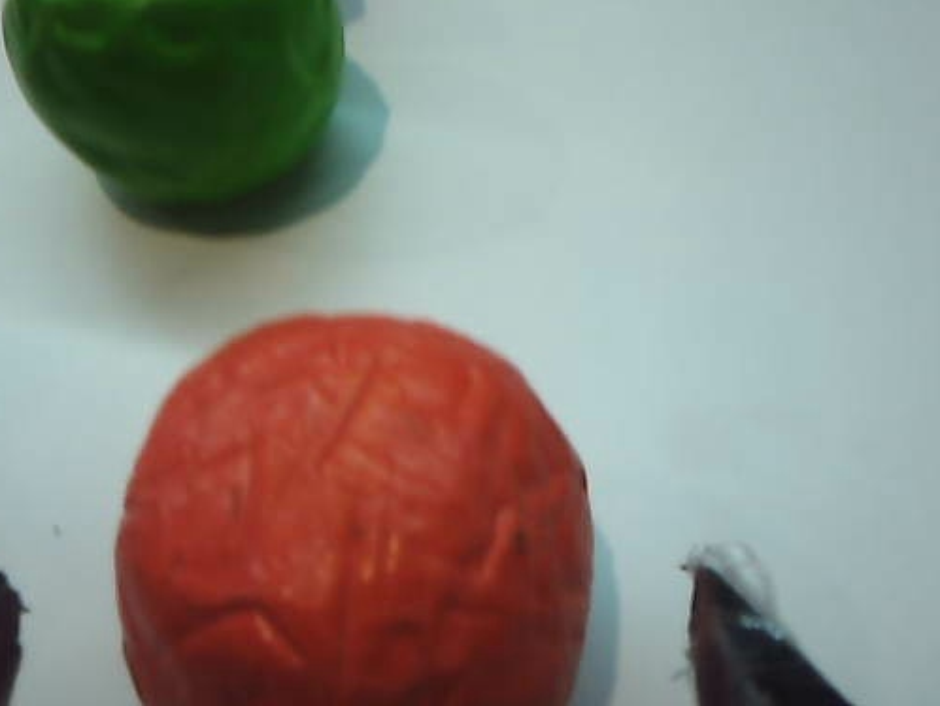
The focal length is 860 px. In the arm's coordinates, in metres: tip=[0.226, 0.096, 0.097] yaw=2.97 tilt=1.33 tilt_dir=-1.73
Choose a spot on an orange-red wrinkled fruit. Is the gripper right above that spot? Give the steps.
Orange-red wrinkled fruit: pixel (359, 521)
Spot straight below the gripper: (363, 602)
Offset right in the image: about -0.002 m
Offset up in the image: about 0.009 m
Image right, in the arm's axes = (cos(yaw), sin(yaw)) = (cos(2.97), sin(2.97)) = (-0.985, 0.171)
Image up, in the arm's axes = (-sin(yaw), cos(yaw)) = (-0.171, -0.985)
Move = offset right * image right + offset up * image up = -0.002 * (-0.985, 0.171) + 0.009 * (-0.171, -0.985) = (0.000, -0.009) m
Target = tip + move = (0.226, 0.096) + (0.000, -0.009) = (0.226, 0.087) m
Length of the move = sqrt(0.000^2 + (-0.009)^2) = 0.009 m
Lined up (within 0.02 m)? 0.009 < 0.02, so yes
